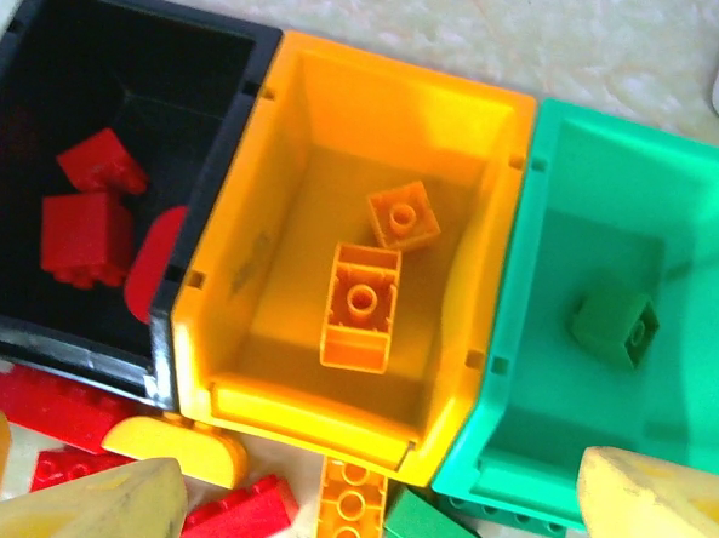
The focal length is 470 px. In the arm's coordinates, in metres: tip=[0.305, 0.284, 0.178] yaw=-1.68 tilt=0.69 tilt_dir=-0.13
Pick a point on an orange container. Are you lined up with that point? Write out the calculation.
Orange container: at (346, 412)
Where the gripper would land, going straight down: (376, 443)
Error right in the picture ≈ -0.014 m
Error up in the picture ≈ 0.014 m
Picture right, in the arm's axes = (cos(yaw), sin(yaw)) = (cos(-1.68), sin(-1.68)) = (-0.109, -0.994)
Picture up, in the arm's axes = (-sin(yaw), cos(yaw)) = (0.994, -0.109)
Move = error right · picture right + error up · picture up = -0.014 · (-0.109, -0.994) + 0.014 · (0.994, -0.109) = (0.015, 0.012) m
New position = tip + move = (0.305, 0.284) + (0.015, 0.012) = (0.320, 0.296) m
Length of the move = √(0.015² + 0.012²) = 0.019 m
Lined up (within 0.02 m)? 0.019 < 0.02, so yes
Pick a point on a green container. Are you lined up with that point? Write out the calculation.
Green container: at (514, 473)
Where the gripper would land, going straight down: (376, 443)
Error right in the picture ≈ 0.060 m
Error up in the picture ≈ -0.015 m
Picture right, in the arm's axes = (cos(yaw), sin(yaw)) = (cos(-1.68), sin(-1.68)) = (-0.109, -0.994)
Picture up, in the arm's axes = (-sin(yaw), cos(yaw)) = (0.994, -0.109)
Move = error right · picture right + error up · picture up = 0.060 · (-0.109, -0.994) + (-0.015) · (0.994, -0.109) = (-0.021, -0.058) m
New position = tip + move = (0.305, 0.284) + (-0.021, -0.058) = (0.284, 0.226) m
Length of the move = √((-0.021)² + (-0.058)²) = 0.062 m
Lined up (within 0.02 m)? 0.062 ≥ 0.02, so no
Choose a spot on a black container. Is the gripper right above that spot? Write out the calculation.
Black container: at (163, 327)
Where the gripper would land, going straight down: (376, 443)
Error right in the picture ≈ -0.085 m
Error up in the picture ≈ 0.048 m
Picture right, in the arm's axes = (cos(yaw), sin(yaw)) = (cos(-1.68), sin(-1.68)) = (-0.109, -0.994)
Picture up, in the arm's axes = (-sin(yaw), cos(yaw)) = (0.994, -0.109)
Move = error right · picture right + error up · picture up = -0.085 · (-0.109, -0.994) + 0.048 · (0.994, -0.109) = (0.057, 0.079) m
New position = tip + move = (0.305, 0.284) + (0.057, 0.079) = (0.362, 0.363) m
Length of the move = √(0.057² + 0.079²) = 0.097 m
Lined up (within 0.02 m)? 0.097 ≥ 0.02, so no
